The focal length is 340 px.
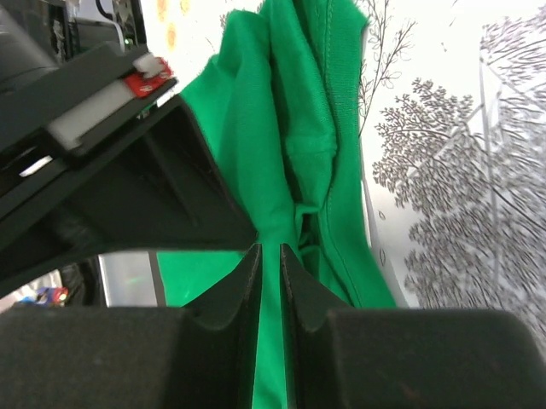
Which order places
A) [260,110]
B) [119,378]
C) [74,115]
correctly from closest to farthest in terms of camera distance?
[119,378]
[74,115]
[260,110]

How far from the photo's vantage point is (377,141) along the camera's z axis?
0.487 ft

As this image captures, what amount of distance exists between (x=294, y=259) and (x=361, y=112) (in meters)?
0.077

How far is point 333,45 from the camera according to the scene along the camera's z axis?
154 millimetres

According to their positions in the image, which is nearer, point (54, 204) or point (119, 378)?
point (119, 378)

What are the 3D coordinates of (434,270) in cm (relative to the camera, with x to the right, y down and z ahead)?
(6.5, 2.5, 13.4)

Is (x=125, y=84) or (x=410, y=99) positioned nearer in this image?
(x=125, y=84)

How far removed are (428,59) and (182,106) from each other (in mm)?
97

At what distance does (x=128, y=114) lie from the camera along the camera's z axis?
108mm

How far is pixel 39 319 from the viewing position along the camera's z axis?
0.109 ft

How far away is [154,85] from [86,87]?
0.024 meters

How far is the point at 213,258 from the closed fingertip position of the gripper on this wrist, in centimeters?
7.0

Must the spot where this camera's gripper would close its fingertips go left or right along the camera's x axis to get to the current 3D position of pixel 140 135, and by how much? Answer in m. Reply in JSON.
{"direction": "left", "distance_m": 0.046}

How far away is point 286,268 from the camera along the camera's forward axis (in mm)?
111

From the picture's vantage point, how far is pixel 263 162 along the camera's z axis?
6.59 inches

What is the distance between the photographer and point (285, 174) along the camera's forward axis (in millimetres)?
180

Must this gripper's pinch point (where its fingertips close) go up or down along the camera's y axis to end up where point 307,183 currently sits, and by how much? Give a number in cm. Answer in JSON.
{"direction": "up", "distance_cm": 3.2}

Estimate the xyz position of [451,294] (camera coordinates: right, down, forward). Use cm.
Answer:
(7.0, 3.4, 13.0)

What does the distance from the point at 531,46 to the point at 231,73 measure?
13.5 centimetres

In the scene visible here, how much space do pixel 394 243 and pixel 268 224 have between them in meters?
0.060

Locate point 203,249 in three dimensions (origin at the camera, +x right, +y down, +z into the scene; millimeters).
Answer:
(-31, 18, 150)

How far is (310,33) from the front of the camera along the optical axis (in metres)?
0.164

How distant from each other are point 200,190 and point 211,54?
15.0 cm

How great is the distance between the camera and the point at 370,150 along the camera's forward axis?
5.98 inches

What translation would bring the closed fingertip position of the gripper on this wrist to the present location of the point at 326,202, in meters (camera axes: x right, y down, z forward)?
(0.027, -0.022, 0.016)

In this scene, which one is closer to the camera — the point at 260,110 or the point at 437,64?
the point at 437,64

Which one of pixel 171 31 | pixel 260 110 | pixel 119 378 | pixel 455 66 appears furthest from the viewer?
pixel 171 31
